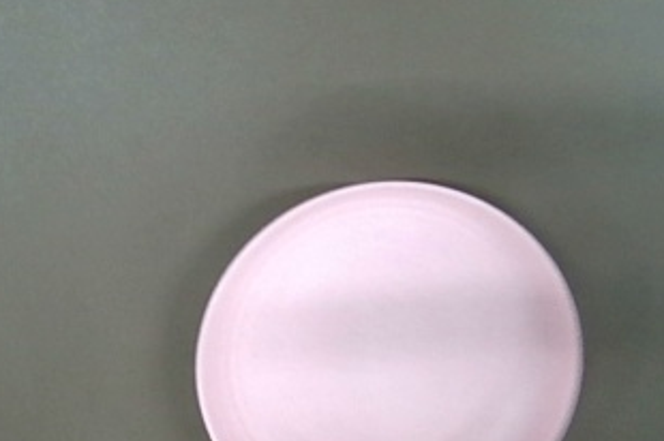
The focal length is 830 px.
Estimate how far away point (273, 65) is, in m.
0.419
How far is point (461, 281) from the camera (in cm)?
44.0
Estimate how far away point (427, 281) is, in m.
0.441
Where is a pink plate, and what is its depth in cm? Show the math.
Location: (390, 341)
Edges: (198, 362), (581, 362)
Size in pixels = 581 - 198 = 383 px
Physical size ~ 20.2 cm
Depth = focal length * physical size / size in pixels = 830 * 20.2 / 383 = 43.8 cm
